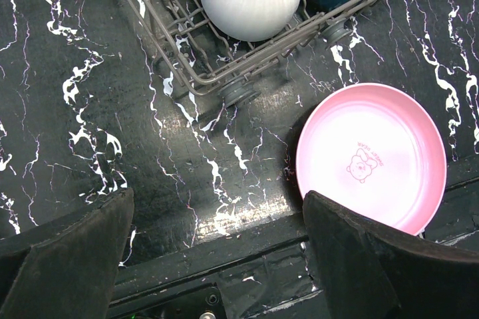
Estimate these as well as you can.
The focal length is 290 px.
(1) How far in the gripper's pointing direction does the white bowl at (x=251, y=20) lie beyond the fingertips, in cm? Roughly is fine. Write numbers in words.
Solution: twenty-three centimetres
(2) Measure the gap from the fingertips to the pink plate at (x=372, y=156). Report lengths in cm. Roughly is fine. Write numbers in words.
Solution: twenty-nine centimetres
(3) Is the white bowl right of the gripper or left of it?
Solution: right
